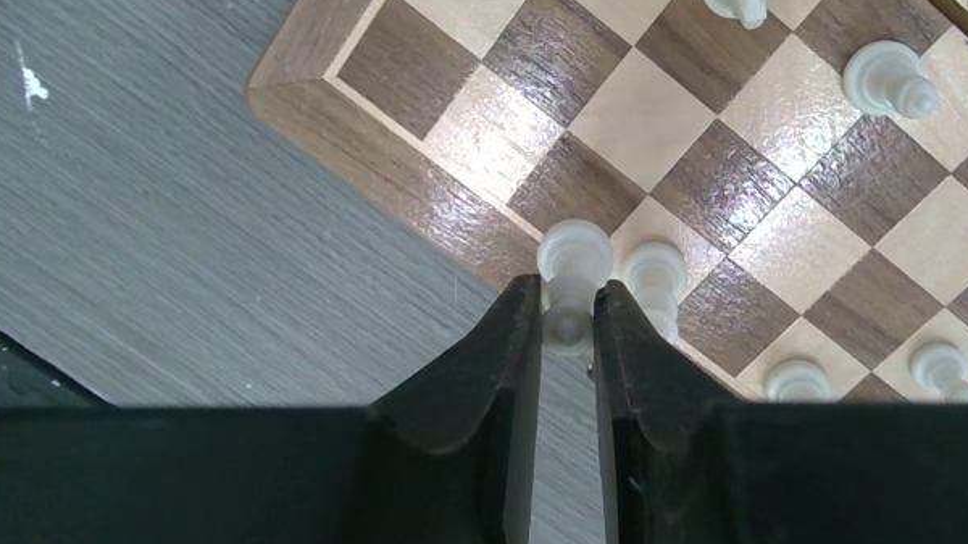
**Question:** how wide the small white pawn at pixel (888, 86) is? Roughly is fine.
**Answer:** Probably around 2 cm.

**Question:** Depth estimate for the small white pawn at pixel (888, 86), please. Roughly is fine.
**Answer:** Approximately 18 cm.

**Question:** what is distance of the wooden chessboard at pixel (509, 76) to the camera
Roughly is fine.
**Answer:** The depth is 20 cm.

